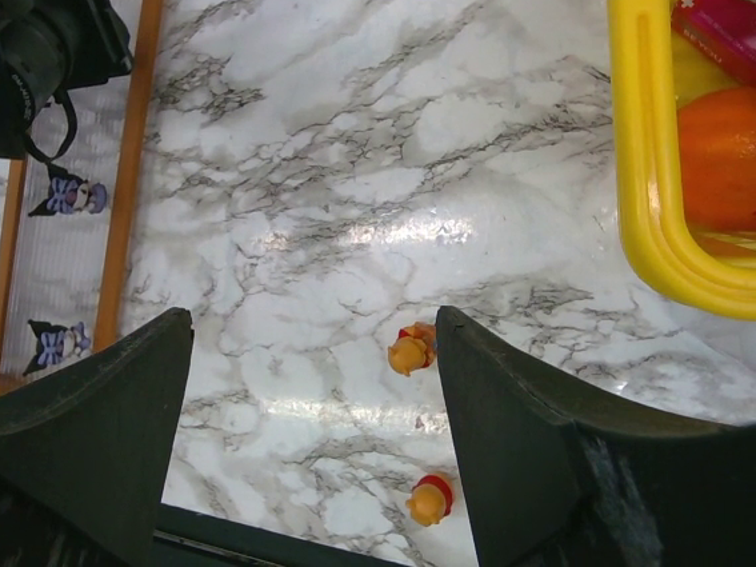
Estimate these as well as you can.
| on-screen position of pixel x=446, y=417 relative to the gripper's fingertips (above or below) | below |
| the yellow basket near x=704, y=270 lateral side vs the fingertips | right |
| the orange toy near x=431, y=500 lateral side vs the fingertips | right |
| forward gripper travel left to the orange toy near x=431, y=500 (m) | 0.014 |
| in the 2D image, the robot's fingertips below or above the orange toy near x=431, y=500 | above |
